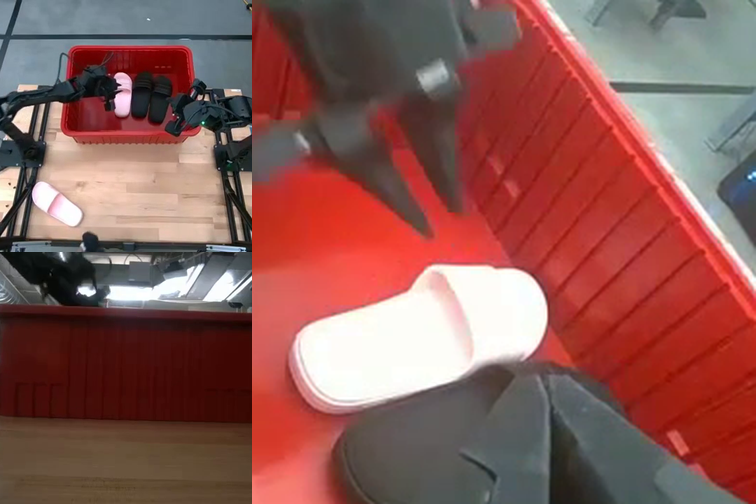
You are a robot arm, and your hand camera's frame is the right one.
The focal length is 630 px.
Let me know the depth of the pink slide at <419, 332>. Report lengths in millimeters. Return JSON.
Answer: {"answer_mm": 532}
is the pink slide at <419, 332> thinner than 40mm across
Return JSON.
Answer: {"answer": false}
